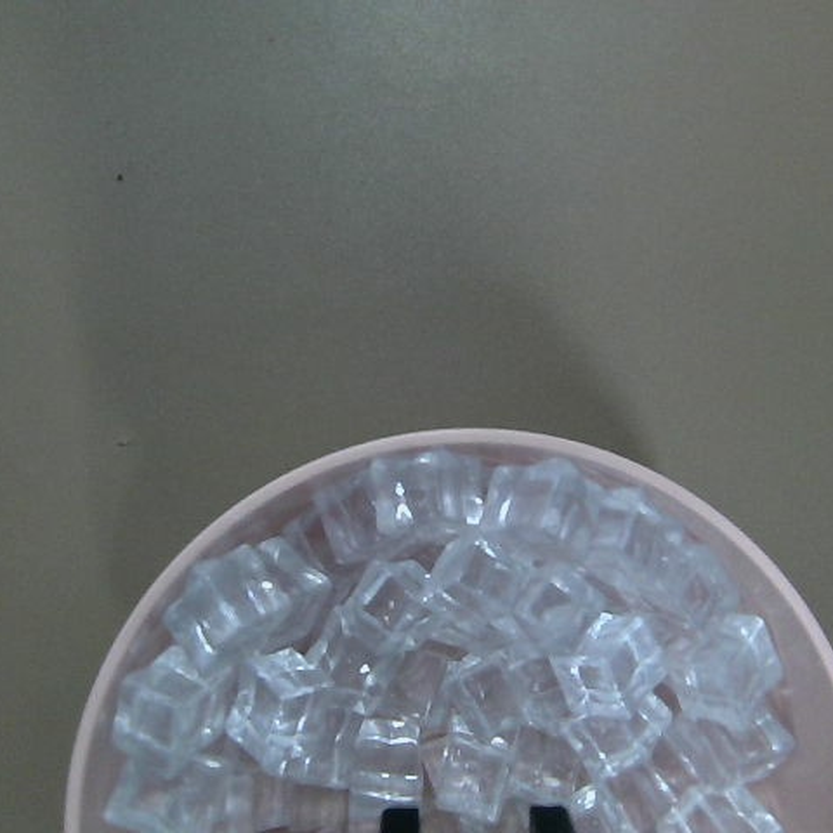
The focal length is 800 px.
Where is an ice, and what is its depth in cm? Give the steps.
Pixel: (170, 712)
Edge pixels: (146, 759), (191, 665)
Size in pixels = √((191 − 146)² + (759 − 665)²) = 104 px
Actual size ≈ 2.7 cm
Depth = focal length × actual size / size in pixels = 800 × 2.7 / 104 = 20.8 cm
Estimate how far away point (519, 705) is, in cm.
24.5
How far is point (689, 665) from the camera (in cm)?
22.6
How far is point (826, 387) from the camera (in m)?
0.300
